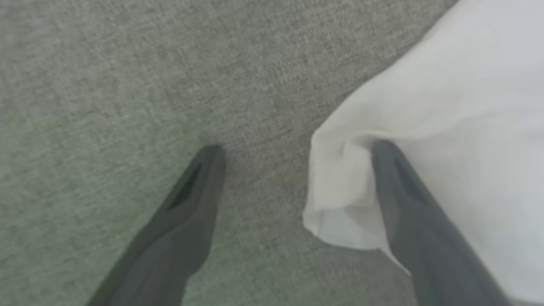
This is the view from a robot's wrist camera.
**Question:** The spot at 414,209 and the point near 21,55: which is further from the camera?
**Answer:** The point near 21,55.

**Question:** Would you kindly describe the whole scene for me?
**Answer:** Two dark gripper fingers reach up from the bottom of a slightly blurry close-up. The right one is against a piece of white, folded fabric that fills much of the right side, while the left one is over a plain grey, textured surface.

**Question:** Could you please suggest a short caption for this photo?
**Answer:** Gripper at a cloth's edge

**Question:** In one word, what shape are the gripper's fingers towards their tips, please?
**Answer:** Tapered

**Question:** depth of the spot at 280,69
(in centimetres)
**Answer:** About 9.5cm.

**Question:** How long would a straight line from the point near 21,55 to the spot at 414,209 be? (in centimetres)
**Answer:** About 10.2cm.

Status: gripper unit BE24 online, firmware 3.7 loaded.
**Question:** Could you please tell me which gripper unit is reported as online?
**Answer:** BE24

